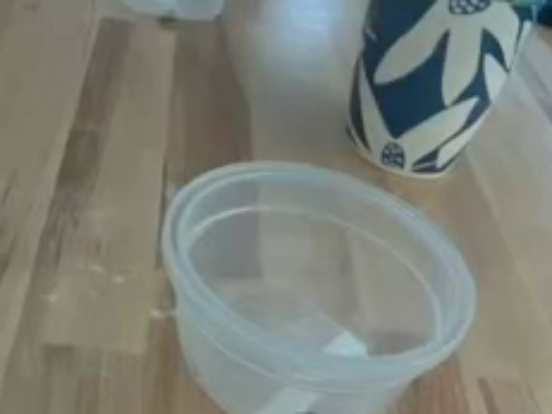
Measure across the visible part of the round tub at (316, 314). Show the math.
Physical span: about 10.0 cm
Edge pixels: (175, 297), (476, 297)
Span in the image = 476 - 175 = 301 px
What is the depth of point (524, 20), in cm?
37.9
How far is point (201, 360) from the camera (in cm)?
26.8
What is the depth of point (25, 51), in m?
0.40
